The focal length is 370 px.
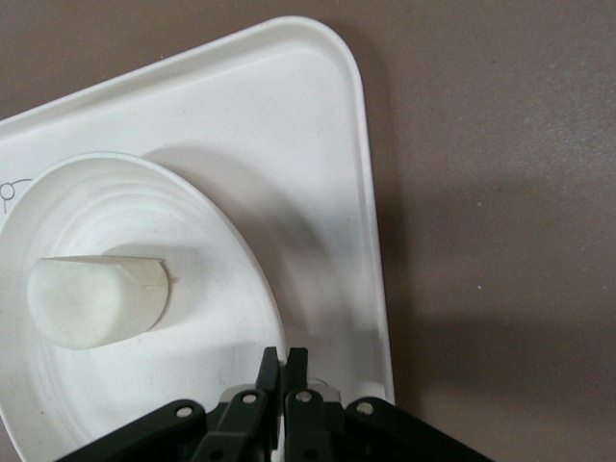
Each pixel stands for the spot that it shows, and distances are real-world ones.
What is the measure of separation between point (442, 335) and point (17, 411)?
23.2 centimetres

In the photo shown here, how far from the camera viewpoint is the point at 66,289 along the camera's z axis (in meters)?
0.161

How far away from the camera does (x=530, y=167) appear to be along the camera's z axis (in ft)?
0.440

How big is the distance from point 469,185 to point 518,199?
0.018 metres

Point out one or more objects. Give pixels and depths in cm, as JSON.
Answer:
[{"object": "bun", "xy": [97, 299], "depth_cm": 16.0}, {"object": "tray", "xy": [308, 145], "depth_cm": 17.0}, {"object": "plate", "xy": [125, 212], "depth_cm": 18.8}]

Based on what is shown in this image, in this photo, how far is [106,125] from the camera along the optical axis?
0.220m

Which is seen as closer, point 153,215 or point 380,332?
point 380,332

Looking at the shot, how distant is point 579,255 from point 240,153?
14.9cm

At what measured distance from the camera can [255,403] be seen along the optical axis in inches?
4.51

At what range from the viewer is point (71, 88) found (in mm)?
235

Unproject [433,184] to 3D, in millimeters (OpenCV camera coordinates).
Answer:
(49, -19, 149)

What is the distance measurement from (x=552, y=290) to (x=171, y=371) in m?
0.179

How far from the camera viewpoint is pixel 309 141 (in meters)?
0.169

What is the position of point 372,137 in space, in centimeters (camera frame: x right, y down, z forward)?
(2.6, -4.0, 15.8)

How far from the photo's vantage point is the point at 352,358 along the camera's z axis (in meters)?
0.171

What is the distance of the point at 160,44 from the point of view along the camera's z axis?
200mm

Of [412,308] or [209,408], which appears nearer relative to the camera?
[412,308]

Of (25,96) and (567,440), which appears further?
(25,96)
